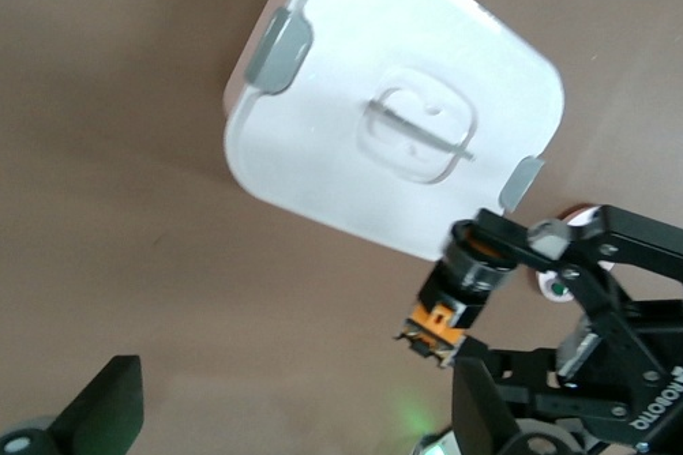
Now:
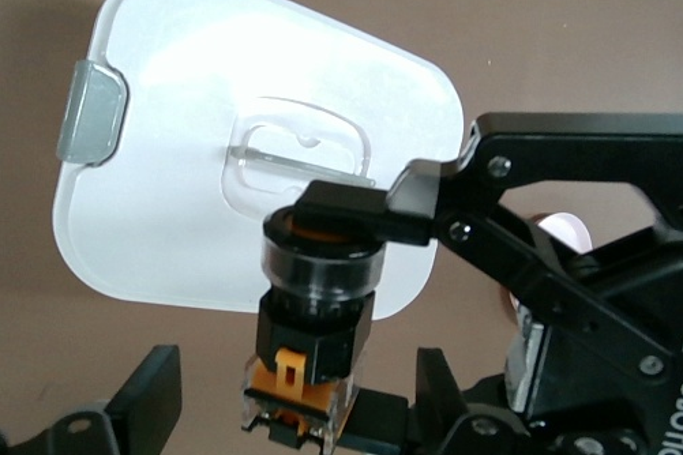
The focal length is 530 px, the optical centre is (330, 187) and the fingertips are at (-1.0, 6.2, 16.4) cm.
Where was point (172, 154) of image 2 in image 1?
[328, 98]
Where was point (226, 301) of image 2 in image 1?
[334, 219]
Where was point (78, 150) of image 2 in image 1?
[263, 80]
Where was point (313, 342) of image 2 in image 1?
[460, 306]
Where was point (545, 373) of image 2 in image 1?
[587, 361]
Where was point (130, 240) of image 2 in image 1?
[280, 157]
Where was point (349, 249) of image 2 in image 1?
[498, 263]
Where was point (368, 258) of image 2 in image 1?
[507, 272]
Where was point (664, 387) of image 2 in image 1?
[653, 389]
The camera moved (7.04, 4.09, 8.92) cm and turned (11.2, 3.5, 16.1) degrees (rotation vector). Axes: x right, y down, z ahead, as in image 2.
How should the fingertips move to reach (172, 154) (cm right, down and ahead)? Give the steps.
Same point in image 1: (328, 98)
Lens distortion: small
Corrected for the turn = (328, 98) rotated by (-11.2, -3.5, -16.1) degrees = (286, 210)
Parallax in x = 286 - 172 = 114 px
Pixels from centre = 286 - 330 = -44 px
Depth = (focal length * move right - pixels from centre * move ahead) / parallax = (530 * 7.04 - (-44) * 8.92) / 114 = (3731.2 - (-392.48)) / 114 = 4123.68 / 114 = 36.2 cm
Right of the camera = (x - centre x) * depth / focal length = (172 - 330) * 36.2 / 530 = -10.8 cm
Down from the camera = (y - centre y) * depth / focal length = (154 - 187) * 36.2 / 530 = -2.3 cm
Offset = (right, down, depth) - fingertips = (-10.8, -2.3, 36.2) - (-1.0, 6.2, 16.4) = (-9.8, -8.5, 19.8) cm
Would closing now pinch that exact spot? no
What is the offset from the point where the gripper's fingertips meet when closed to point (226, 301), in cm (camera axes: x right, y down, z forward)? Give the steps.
Same point in image 1: (334, 219)
Lens distortion: small
Corrected for the turn = (334, 219) rotated by (-11.2, -3.5, -16.1) degrees = (325, 326)
Parallax in x = 325 - 226 = 99 px
Pixels from centre = 325 - 330 = -5 px
Depth = (focal length * move right - pixels from centre * move ahead) / parallax = (530 * 7.04 - (-5) * 8.92) / 99 = (3731.2 - (-44.6)) / 99 = 3775.8 / 99 = 38.1 cm
Right of the camera = (x - centre x) * depth / focal length = (226 - 330) * 38.1 / 530 = -7.5 cm
Down from the camera = (y - centre y) * depth / focal length = (301 - 187) * 38.1 / 530 = 8.2 cm
Offset = (right, down, depth) - fingertips = (-7.5, 8.2, 38.1) - (-1.0, 6.2, 16.4) = (-6.5, 2.0, 21.7) cm
Would closing now pinch that exact spot? no
